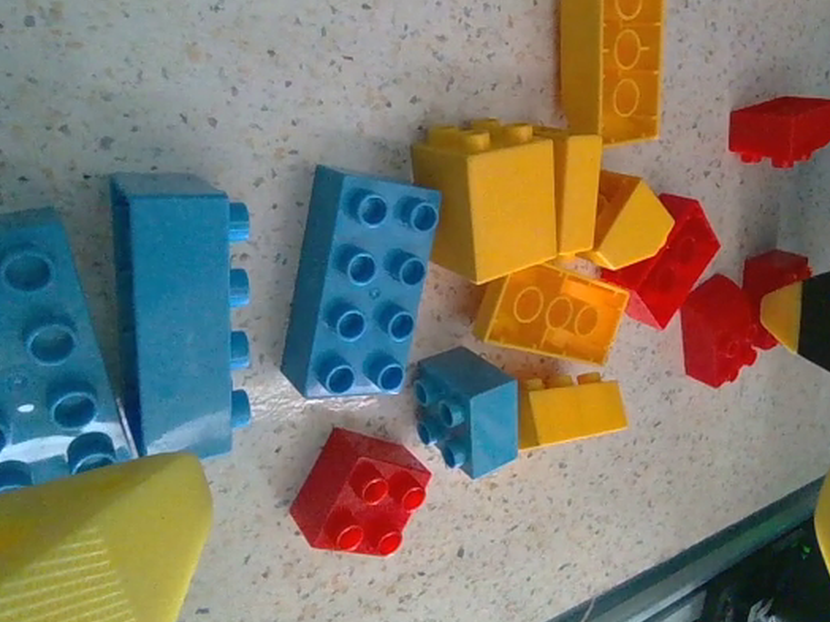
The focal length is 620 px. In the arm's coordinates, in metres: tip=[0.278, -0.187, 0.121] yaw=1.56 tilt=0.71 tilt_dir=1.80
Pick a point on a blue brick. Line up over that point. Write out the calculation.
Blue brick: pixel (369, 227)
Going straight down, the gripper lands at: (262, 292)
Error right in the image ≈ 0.023 m
Error up in the image ≈ 0.020 m
Image right, in the arm's axes = (cos(yaw), sin(yaw)) = (cos(1.56), sin(1.56)) = (0.011, 1.000)
Image up, in the arm's axes = (-sin(yaw), cos(yaw)) = (-1.000, 0.011)
Move = error right × image right + error up × image up = 0.023 × (0.011, 1.000) + 0.020 × (-1.000, 0.011) = (-0.020, 0.023) m
Goal = tip + move = (0.278, -0.187) + (-0.020, 0.023) = (0.258, -0.164) m
Length of the move = √((-0.020)² + 0.023²) = 0.030 m
Lined up before the move (within 0.02 m)? 0.030 ≥ 0.02, so no
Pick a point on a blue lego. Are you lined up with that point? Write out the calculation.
Blue lego: pixel (464, 396)
Going straight down, the gripper lands at: (262, 292)
Error right in the image ≈ 0.048 m
Error up in the image ≈ -0.037 m
Image right, in the arm's axes = (cos(yaw), sin(yaw)) = (cos(1.56), sin(1.56)) = (0.011, 1.000)
Image up, in the arm's axes = (-sin(yaw), cos(yaw)) = (-1.000, 0.011)
Move = error right × image right + error up × image up = 0.048 × (0.011, 1.000) + (-0.037) × (-1.000, 0.011) = (0.038, 0.048) m
Goal = tip + move = (0.278, -0.187) + (0.038, 0.048) = (0.316, -0.139) m
Length of the move = √(0.038² + 0.048²) = 0.061 m
Lined up (within 0.02 m)? 0.061 ≥ 0.02, so no
